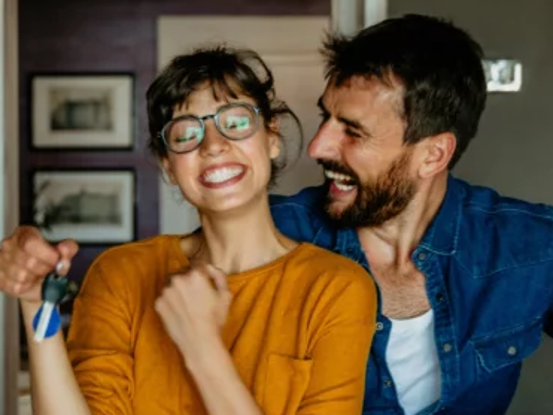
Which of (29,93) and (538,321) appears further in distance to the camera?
(29,93)

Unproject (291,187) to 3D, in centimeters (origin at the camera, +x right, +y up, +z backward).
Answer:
(5, 7, -336)

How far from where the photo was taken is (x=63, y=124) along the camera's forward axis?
5.13 meters

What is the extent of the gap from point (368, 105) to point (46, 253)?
0.88m

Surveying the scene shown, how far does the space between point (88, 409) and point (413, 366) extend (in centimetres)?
62

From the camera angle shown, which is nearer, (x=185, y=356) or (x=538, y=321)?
(x=185, y=356)

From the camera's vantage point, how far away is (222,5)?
5043 mm

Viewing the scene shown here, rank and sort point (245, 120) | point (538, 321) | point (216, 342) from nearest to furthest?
point (216, 342) → point (245, 120) → point (538, 321)

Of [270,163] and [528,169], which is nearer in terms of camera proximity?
[270,163]

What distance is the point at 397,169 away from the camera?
1824mm

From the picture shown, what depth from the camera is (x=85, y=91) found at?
16.7 ft

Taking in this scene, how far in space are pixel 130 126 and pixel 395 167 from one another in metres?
3.44

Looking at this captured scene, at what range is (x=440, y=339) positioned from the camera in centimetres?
165

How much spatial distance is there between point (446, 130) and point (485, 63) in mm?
970

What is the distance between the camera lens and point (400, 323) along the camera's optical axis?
5.49 feet

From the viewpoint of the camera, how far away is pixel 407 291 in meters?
1.73

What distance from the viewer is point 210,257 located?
1.51 meters

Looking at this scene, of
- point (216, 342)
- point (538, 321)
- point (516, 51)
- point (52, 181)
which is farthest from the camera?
point (52, 181)

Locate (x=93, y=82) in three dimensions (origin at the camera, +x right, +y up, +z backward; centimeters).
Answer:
(-92, 63, -510)

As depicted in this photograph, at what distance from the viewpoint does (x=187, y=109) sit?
4.77 feet

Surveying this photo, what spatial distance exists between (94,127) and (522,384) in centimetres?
296

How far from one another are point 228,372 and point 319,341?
0.18 metres

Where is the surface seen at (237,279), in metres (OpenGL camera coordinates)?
(-0.06, -0.10, -1.43)
